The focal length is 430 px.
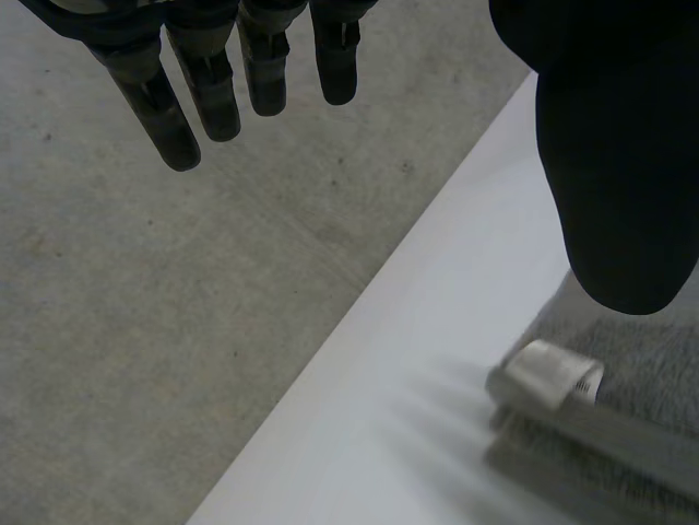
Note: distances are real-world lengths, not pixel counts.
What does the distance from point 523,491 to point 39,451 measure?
0.621m

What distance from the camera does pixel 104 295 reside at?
59.5 cm

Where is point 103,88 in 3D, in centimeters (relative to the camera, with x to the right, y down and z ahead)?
(-35.1, -25.3, 60.3)

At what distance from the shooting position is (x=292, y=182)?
0.686 meters

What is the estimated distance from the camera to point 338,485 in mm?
369

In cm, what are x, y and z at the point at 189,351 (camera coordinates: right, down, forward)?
(-23.7, 12.6, 62.8)

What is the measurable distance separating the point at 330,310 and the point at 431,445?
0.405 m

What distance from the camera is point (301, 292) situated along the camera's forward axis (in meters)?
0.685

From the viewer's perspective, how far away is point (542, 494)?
8.58 inches

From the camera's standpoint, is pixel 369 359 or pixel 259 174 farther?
pixel 259 174

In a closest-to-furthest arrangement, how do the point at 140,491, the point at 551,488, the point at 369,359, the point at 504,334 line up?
the point at 551,488 → the point at 504,334 → the point at 369,359 → the point at 140,491

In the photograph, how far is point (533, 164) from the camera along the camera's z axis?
0.507 meters

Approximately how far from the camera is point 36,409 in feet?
1.855

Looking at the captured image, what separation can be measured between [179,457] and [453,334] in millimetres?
466

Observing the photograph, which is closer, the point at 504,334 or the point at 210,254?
the point at 504,334

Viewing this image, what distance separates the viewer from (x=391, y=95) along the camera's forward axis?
0.746 m

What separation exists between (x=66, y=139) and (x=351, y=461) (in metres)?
0.564

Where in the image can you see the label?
(552,375)
